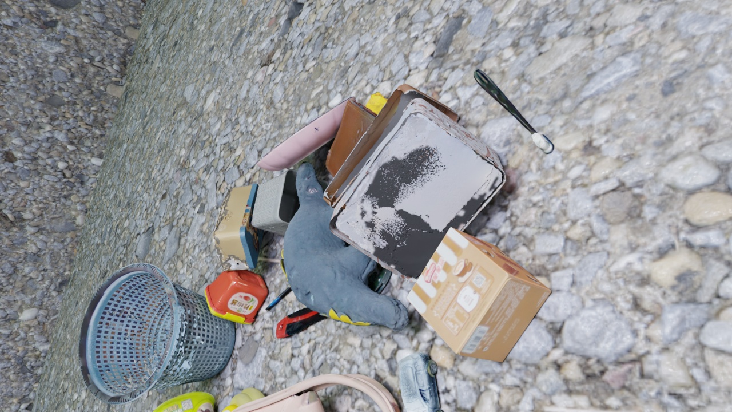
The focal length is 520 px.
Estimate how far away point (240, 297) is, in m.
0.897
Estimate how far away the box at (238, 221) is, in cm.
94.9
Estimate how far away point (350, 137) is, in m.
0.745
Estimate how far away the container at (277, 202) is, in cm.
88.7
